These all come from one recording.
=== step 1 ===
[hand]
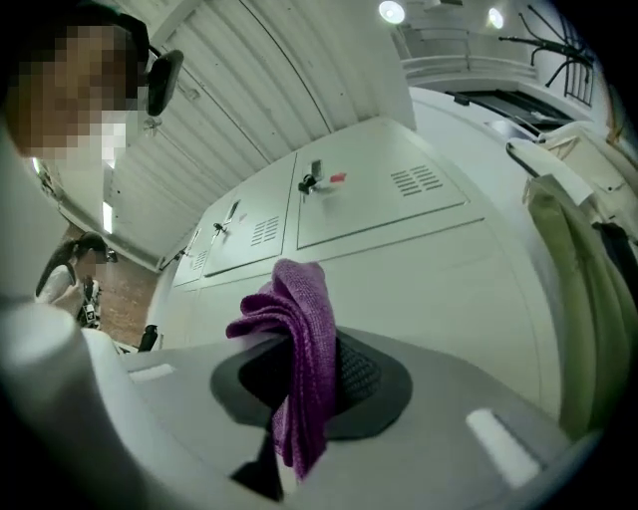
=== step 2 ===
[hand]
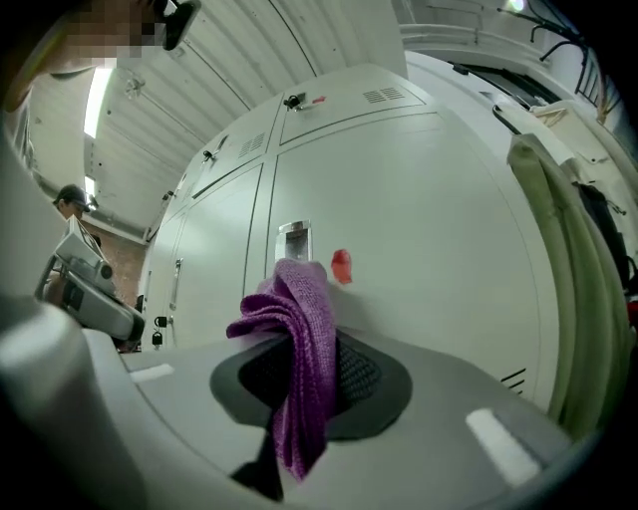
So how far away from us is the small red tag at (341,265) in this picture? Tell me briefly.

Maybe 13 cm.

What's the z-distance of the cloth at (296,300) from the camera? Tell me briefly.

I'd say 9 cm.

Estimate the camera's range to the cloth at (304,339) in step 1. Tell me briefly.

Its depth is about 8 cm.

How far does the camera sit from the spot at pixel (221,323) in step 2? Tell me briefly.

Maybe 16 cm.

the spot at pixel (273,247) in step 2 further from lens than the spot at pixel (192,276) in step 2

Nope.

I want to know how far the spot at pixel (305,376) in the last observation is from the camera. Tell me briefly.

8 cm, roughly.

